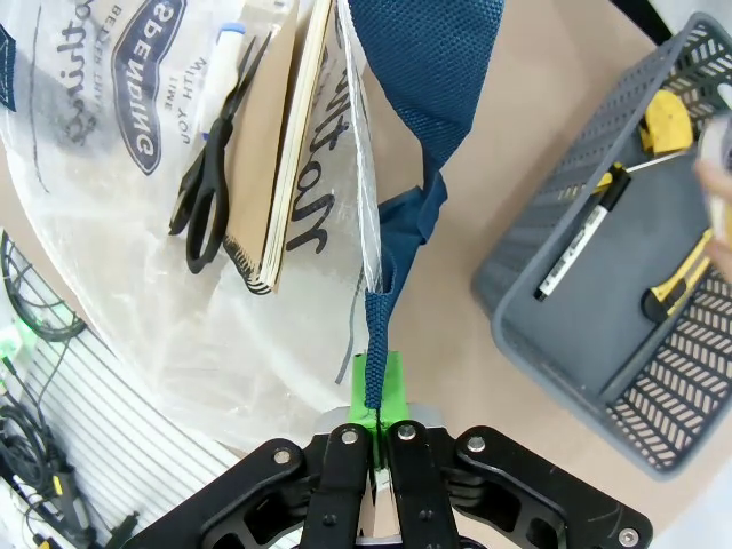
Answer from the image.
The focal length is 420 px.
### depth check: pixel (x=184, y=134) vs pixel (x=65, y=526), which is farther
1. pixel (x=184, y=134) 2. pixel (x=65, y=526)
2.

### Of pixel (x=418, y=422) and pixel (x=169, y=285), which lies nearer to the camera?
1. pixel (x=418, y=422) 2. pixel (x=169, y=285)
1.

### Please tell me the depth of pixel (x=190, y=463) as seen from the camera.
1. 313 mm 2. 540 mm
2.

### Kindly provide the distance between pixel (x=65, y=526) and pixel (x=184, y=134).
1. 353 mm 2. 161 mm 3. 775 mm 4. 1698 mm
3.

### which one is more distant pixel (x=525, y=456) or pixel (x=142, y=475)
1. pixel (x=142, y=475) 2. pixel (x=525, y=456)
1.

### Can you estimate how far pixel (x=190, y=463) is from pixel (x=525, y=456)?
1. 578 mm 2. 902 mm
1.

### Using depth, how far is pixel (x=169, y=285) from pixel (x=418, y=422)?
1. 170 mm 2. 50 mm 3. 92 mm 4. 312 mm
4.

